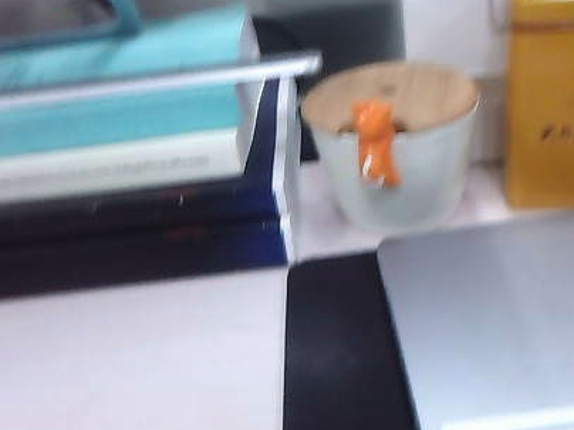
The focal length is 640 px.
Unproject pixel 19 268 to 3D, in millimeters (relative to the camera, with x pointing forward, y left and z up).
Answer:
(391, 154, -31)

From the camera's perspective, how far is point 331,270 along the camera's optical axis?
1.221 ft

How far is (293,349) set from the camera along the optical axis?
0.322 meters

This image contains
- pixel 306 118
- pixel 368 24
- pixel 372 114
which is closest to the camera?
pixel 372 114

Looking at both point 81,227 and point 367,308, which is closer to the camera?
point 367,308

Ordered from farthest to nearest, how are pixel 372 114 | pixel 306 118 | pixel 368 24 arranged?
pixel 368 24 → pixel 306 118 → pixel 372 114

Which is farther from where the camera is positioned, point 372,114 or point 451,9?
point 451,9

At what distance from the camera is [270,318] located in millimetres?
349

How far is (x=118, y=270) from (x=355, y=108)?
16.8 cm

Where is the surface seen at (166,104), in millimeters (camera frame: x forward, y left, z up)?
(389, 70, 65)

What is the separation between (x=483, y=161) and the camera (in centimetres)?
45.1

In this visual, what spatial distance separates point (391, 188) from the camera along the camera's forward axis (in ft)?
1.212

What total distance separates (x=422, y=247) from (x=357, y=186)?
0.197 feet

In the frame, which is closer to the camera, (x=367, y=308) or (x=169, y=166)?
(x=367, y=308)

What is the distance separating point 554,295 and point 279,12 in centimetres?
39.2

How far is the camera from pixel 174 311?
367 mm

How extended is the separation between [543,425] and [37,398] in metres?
0.235

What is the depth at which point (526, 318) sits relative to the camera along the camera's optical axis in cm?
28.4

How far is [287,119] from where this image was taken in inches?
18.52

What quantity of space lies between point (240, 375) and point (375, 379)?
2.62 inches

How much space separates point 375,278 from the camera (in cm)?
35.8

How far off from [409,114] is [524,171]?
0.086 meters

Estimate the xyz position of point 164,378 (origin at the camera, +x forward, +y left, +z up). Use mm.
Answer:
(323, 60, -80)
